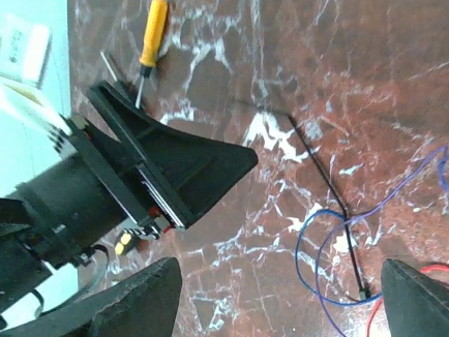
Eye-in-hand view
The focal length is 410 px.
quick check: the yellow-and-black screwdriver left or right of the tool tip left
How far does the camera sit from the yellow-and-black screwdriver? 45.0 cm
